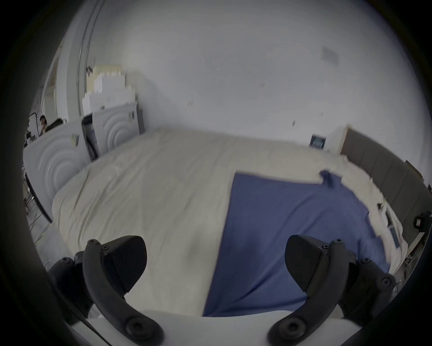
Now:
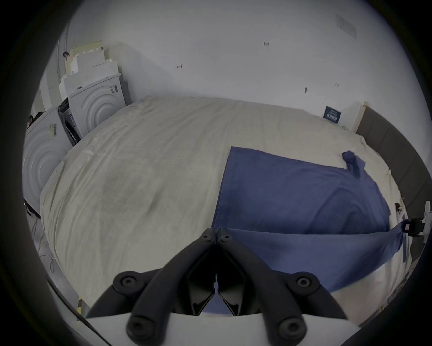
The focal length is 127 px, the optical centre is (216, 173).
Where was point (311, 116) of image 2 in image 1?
[298, 146]
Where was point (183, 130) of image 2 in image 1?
[200, 159]
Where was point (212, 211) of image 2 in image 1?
[227, 207]
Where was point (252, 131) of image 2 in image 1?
[249, 161]
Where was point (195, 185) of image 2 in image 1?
[215, 194]
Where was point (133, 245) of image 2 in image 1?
[175, 229]
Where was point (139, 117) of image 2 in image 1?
[159, 145]
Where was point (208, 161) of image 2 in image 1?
[221, 180]
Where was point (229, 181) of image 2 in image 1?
[236, 192]
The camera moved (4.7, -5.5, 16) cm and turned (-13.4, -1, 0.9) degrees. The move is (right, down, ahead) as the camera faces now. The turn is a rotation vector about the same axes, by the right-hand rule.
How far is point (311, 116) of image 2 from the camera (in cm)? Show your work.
Same point in image 1: (298, 146)
Lens distortion: too large to triangulate
Depth ≈ 68.0 cm
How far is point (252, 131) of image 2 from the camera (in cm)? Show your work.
Same point in image 1: (249, 161)
Lens distortion: small
With the camera's turn undone = (249, 161) rotated by (13.4, 1, -0.9) degrees = (253, 129)
Shift in y = 129 - 131 = -2 px, too small to triangulate
Depth ≈ 43.4 cm
